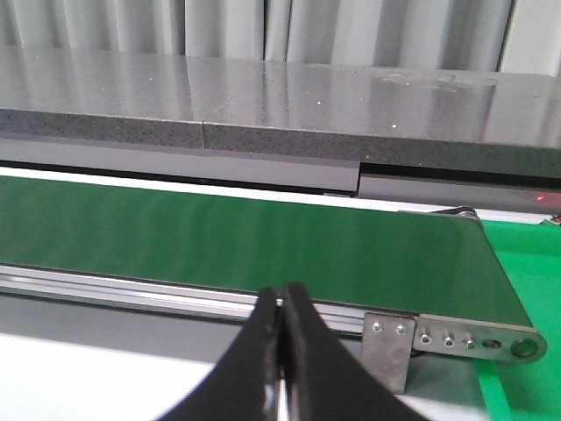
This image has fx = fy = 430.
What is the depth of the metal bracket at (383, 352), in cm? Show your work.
Real span ~ 3.2 cm
Opposite edges: (361, 350), (409, 356)
Span in pixels = sqrt((409 - 361)**2 + (356 - 350)**2) = 48 px
Distance from the camera = focal length * real span / span in pixels = 430 * 3.2 / 48 = 28.7 cm
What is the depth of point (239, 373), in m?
0.074
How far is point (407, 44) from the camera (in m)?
1.154
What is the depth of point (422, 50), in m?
1.128
